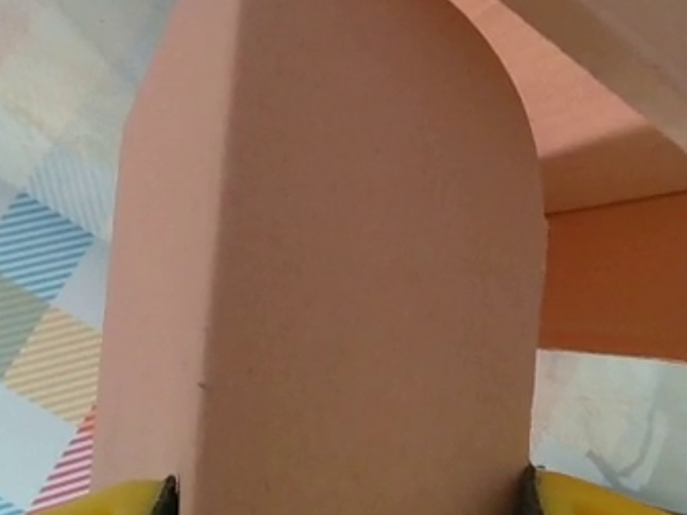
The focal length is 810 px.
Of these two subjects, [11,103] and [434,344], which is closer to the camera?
[434,344]

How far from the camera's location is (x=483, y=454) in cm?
8.5

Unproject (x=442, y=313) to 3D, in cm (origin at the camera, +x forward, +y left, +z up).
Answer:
(8.4, -1.0, -0.6)

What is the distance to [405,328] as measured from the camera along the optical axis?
0.082 metres

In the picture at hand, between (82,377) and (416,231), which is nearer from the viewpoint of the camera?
(416,231)

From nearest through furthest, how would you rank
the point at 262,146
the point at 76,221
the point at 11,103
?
the point at 262,146 → the point at 11,103 → the point at 76,221

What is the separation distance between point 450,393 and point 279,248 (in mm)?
24

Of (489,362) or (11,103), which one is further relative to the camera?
(11,103)

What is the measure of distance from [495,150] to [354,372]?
1.16 inches

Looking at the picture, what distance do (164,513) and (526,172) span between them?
53mm

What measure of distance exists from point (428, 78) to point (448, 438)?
1.48 inches

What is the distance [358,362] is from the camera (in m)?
0.079

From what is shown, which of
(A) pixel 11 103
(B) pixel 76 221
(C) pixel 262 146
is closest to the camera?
(C) pixel 262 146

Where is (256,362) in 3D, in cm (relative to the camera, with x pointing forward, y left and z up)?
(7.5, 0.8, -1.0)

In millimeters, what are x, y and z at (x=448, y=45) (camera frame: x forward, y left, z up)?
(86, -11, 23)

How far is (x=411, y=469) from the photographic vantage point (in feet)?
0.266

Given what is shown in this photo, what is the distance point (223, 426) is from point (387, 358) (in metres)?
0.018

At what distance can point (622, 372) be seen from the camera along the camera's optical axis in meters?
0.320

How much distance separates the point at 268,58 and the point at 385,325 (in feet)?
0.095

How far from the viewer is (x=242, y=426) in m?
0.074

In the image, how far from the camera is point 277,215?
77 mm

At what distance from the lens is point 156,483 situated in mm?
86

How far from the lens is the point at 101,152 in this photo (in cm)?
43.1
